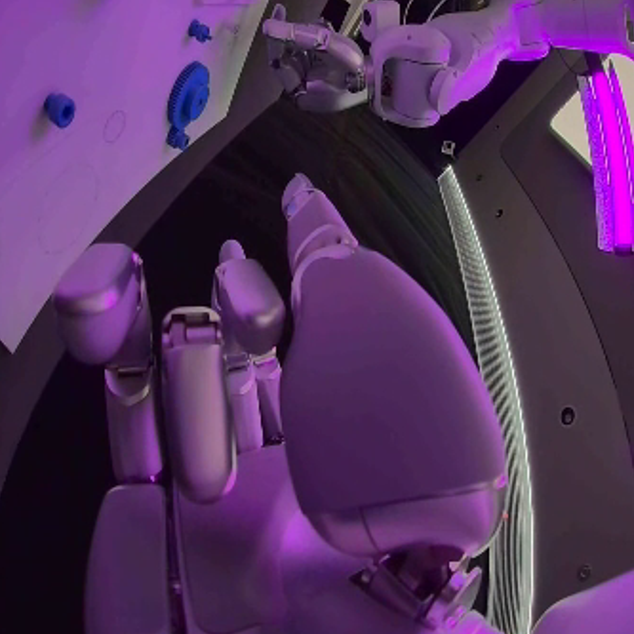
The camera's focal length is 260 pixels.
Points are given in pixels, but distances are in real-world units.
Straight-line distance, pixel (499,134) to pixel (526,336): 1.90 metres.
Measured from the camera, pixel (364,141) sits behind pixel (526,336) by 0.49 metres.
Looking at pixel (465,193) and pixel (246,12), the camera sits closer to pixel (246,12).
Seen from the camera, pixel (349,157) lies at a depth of 1.45 metres.
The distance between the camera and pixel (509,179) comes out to 1.79 metres.
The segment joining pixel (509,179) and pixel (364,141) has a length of 1.35 metres.
